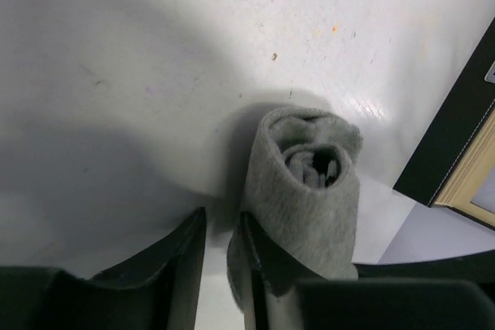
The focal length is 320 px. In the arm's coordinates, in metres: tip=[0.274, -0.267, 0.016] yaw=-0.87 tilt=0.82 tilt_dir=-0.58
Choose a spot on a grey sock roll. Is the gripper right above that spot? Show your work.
Grey sock roll: pixel (304, 160)
Where the gripper would land: (209, 208)
Gap right in the image ≈ 0.033 m
Gap up in the image ≈ 0.024 m
Image right, in the arm's axes = (cos(yaw), sin(yaw)) = (cos(-0.87), sin(-0.87)) = (0.645, -0.764)
Image up, in the arm's axes = (-sin(yaw), cos(yaw)) = (0.764, 0.645)
Move = gap right × image right + gap up × image up = 0.033 × (0.645, -0.764) + 0.024 × (0.764, 0.645) = (0.040, -0.010) m
Goal = tip + move = (0.274, -0.267) + (0.040, -0.010) = (0.314, -0.277) m
Distance to move = √(0.040² + (-0.010)²) = 0.041 m
Lined up (within 0.02 m)? 0.041 ≥ 0.02, so no
